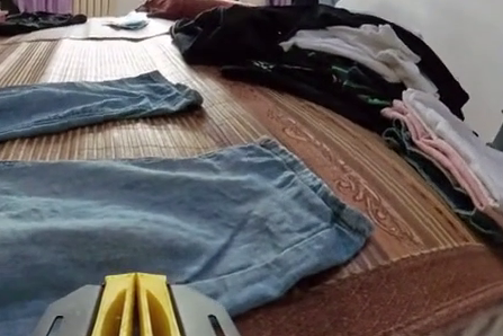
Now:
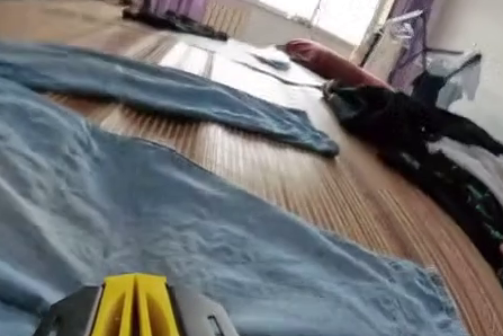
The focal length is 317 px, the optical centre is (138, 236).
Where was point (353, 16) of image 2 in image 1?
out of view
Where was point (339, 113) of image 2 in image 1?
[182, 50]
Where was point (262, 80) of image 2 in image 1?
[113, 48]
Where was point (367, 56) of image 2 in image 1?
out of view
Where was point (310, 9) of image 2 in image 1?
out of view
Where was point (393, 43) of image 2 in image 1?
out of view
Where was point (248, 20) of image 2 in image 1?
out of view
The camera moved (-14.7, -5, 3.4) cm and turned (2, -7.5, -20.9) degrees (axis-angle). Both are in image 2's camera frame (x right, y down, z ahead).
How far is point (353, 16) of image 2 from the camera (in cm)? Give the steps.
In image 1: out of view, so can't triangulate
Estimated depth ~ 304.5 cm
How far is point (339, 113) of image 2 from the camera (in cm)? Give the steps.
In image 1: (182, 50)
Lens distortion: too large to triangulate
Estimated depth ~ 67.7 cm
